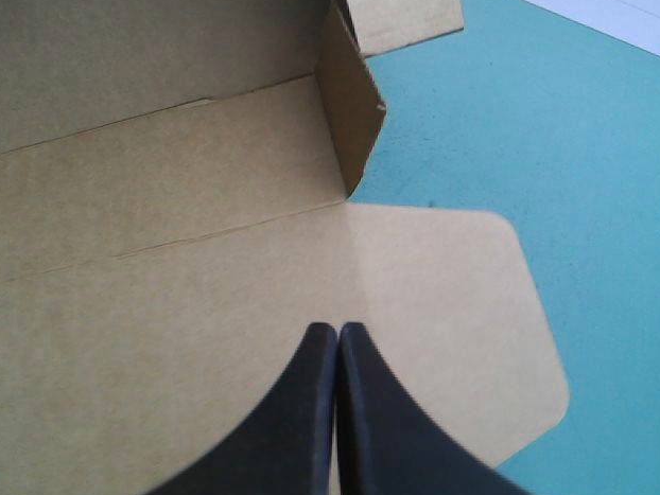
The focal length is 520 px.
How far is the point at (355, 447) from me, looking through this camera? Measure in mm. 76 mm
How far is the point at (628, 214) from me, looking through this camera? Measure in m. 0.507 m
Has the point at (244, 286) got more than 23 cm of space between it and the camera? yes
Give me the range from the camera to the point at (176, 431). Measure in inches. 13.6 in
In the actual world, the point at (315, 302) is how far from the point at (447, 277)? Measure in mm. 115 mm
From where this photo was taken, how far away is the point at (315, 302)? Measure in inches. 15.9 in
